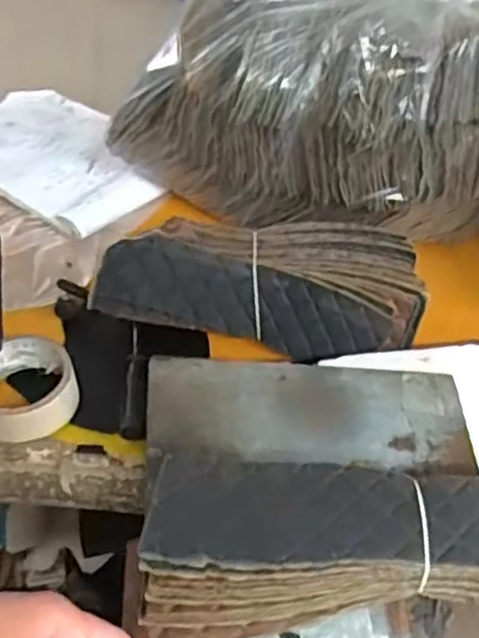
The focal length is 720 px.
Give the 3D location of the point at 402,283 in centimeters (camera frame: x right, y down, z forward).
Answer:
(14.8, -3.2, 64.4)

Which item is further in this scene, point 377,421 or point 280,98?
point 280,98

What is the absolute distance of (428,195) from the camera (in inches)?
27.65

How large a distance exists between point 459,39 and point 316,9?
0.140 metres

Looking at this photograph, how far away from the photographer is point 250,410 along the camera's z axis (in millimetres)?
561

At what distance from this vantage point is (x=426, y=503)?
457 mm

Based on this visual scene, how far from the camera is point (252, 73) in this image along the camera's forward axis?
67.5 centimetres

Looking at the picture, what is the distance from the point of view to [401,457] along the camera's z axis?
536 mm

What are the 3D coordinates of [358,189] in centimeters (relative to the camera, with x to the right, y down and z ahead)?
(11.6, -12.5, 70.9)

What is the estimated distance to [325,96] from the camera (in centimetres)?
67.2

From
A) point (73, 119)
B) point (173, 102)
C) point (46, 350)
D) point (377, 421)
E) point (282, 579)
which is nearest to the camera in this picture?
point (282, 579)

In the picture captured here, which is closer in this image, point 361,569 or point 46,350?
point 361,569

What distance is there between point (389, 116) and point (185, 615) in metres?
0.457

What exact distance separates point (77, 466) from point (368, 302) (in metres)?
0.284

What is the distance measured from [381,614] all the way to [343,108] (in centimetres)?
43.5

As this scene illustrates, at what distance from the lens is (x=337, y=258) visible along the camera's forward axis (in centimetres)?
67.6

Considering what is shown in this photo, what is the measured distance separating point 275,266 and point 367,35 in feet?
0.688

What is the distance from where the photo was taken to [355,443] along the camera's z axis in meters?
0.540

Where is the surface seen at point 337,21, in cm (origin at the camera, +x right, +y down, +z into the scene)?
(9.1, -26.9, 68.0)

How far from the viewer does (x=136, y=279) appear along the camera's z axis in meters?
0.633

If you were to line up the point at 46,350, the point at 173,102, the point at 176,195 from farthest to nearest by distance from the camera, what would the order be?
1. the point at 176,195
2. the point at 173,102
3. the point at 46,350

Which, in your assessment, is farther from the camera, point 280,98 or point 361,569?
point 280,98

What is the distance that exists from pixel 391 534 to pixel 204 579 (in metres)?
0.120
